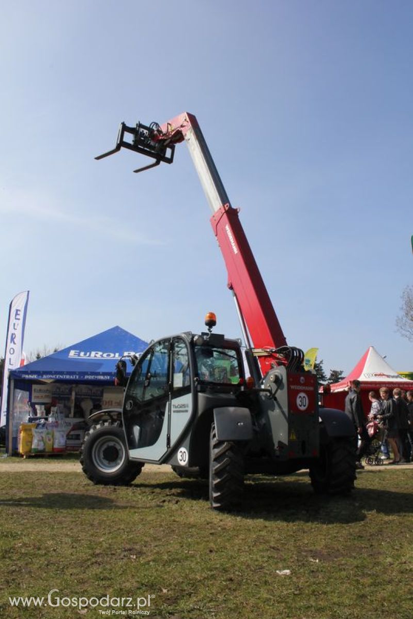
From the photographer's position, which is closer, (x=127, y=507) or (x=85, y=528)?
(x=85, y=528)

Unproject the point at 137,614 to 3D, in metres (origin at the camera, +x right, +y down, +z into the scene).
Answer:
(-0.42, 1.88, 3.41)

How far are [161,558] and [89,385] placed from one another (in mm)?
12761

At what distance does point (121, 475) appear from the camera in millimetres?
8937

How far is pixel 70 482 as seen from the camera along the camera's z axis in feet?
30.5

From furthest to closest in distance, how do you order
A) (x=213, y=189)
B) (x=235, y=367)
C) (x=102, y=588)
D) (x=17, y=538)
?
(x=213, y=189) > (x=235, y=367) > (x=17, y=538) > (x=102, y=588)

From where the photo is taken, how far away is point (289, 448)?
21.6 feet

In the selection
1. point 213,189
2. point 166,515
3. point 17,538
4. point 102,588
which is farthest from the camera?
point 213,189

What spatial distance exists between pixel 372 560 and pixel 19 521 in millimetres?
3651

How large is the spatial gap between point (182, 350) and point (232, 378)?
81 centimetres

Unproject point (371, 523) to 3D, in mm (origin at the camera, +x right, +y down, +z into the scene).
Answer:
(1787, 2310, 5973)

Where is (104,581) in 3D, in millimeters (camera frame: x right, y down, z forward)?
(-725, 1937, 3933)

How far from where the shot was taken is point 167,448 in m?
7.51

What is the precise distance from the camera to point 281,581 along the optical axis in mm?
4031

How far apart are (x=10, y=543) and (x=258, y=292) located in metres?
6.92

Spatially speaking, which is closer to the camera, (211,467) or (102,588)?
(102,588)

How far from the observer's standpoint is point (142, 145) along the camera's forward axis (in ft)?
42.2

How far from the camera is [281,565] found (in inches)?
174

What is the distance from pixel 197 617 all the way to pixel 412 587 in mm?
1612

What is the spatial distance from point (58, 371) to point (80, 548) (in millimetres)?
11179

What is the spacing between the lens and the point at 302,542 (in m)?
5.18

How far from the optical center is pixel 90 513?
644cm

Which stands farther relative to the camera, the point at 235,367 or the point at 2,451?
the point at 2,451
